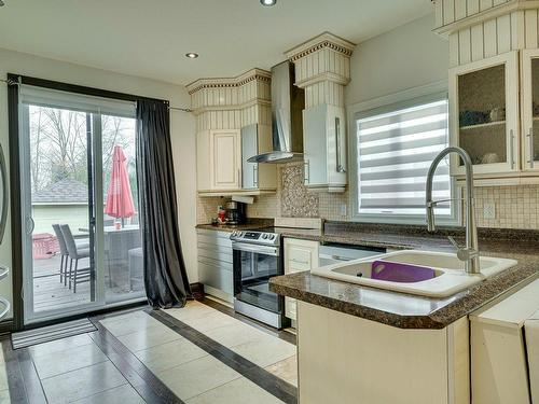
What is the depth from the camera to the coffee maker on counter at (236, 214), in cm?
463.3
